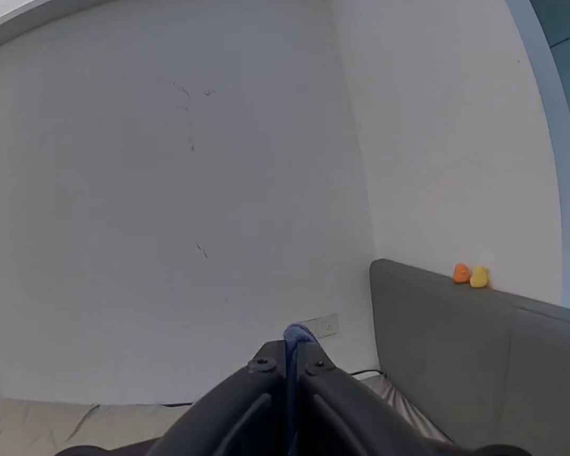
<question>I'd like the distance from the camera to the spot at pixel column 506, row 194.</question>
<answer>Maybe 49 cm.</answer>
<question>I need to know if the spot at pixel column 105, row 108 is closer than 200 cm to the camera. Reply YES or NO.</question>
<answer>YES</answer>
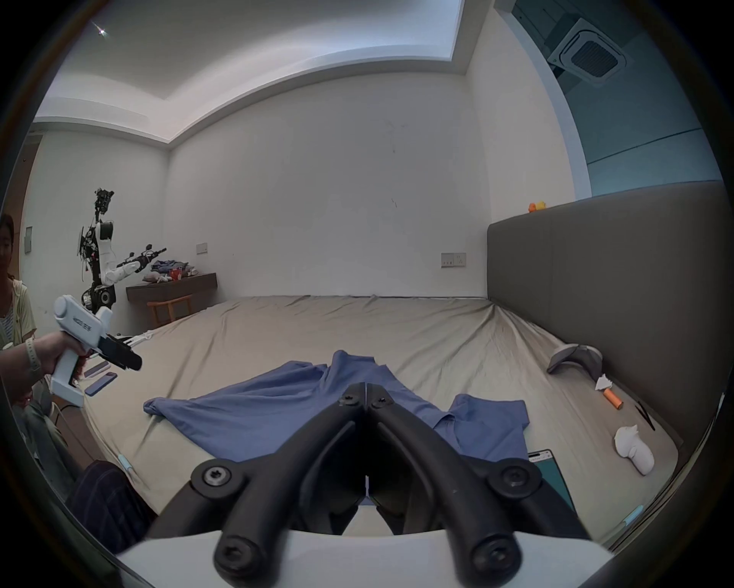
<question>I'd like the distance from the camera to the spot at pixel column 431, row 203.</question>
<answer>Maybe 134 cm.</answer>
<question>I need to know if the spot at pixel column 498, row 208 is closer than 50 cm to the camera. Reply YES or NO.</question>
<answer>NO</answer>
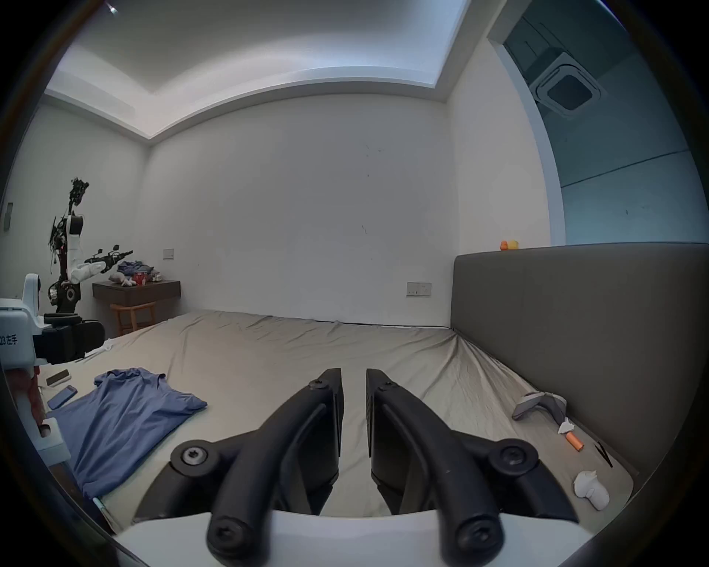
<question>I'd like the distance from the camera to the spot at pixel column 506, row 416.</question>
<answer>Maybe 41 cm.</answer>
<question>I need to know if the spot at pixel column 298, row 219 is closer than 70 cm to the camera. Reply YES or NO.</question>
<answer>NO</answer>
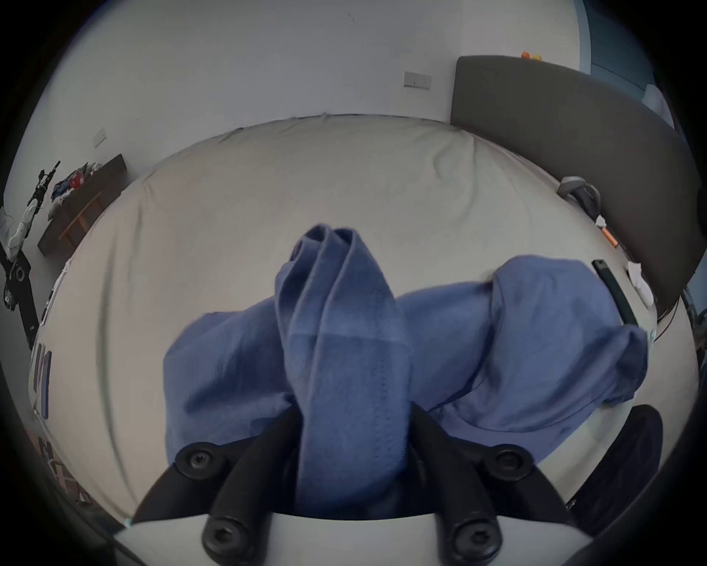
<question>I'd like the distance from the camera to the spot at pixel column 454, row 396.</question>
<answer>Maybe 13 cm.</answer>
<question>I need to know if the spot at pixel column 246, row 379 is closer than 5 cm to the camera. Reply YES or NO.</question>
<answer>NO</answer>
